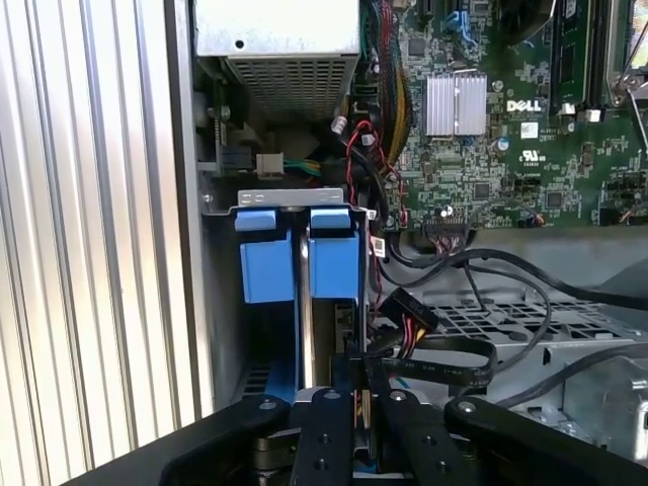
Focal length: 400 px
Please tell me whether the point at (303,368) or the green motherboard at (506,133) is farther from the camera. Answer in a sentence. The green motherboard at (506,133) is deeper.
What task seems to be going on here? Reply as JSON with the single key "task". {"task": "working on the inside of an open desktop computer"}
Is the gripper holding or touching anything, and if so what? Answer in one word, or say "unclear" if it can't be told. unclear
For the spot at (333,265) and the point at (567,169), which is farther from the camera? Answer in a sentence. That would be the point at (567,169).
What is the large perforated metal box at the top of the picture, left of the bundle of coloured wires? It looks like the computer's power supply.
